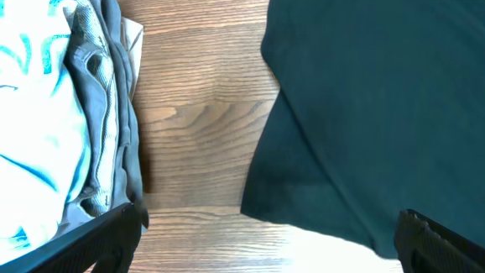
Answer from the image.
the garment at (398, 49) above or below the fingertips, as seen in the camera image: Above.
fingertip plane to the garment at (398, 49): 24 cm.
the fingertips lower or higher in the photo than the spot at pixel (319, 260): Higher.
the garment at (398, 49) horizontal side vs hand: Right.
